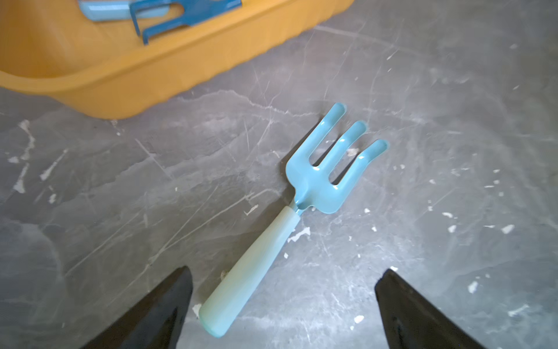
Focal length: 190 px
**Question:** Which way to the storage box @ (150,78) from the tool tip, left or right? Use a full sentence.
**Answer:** Relative to my fingers, the storage box @ (150,78) is on my left.

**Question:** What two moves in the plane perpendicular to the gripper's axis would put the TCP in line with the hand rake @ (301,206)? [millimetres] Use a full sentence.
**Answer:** The sideways and vertical offset from the gripper's axis to the hand rake @ (301,206) is 20 millimetres right and 24 millimetres down.

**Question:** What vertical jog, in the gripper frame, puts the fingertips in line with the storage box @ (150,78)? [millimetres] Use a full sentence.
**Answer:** The gripper's vertical error to the storage box @ (150,78), expressed in its own frame, is 79 millimetres up.

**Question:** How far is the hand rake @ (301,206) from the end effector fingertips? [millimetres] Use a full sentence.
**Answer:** The separation between the fingertips and the hand rake @ (301,206) measures 93 millimetres.

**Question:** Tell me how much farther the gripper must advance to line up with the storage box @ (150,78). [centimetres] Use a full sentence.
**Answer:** Ignoring sideways offset, the storage box @ (150,78) is ahead of the fingertips along the approach axis by 10.1 centimetres.

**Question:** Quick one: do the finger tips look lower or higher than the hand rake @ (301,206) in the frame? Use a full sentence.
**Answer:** In the frame, the finger tips appear lower than the hand rake @ (301,206).

